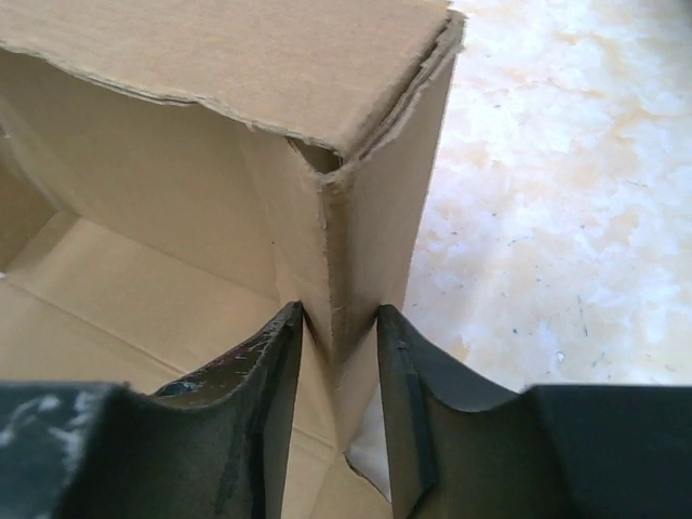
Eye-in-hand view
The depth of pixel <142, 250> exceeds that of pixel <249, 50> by 17.9 cm.
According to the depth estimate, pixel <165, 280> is 26.5 cm from the camera.
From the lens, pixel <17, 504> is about 2.8 cm away.
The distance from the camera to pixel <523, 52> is 32.3 cm.
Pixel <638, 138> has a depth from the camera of 28.1 cm.
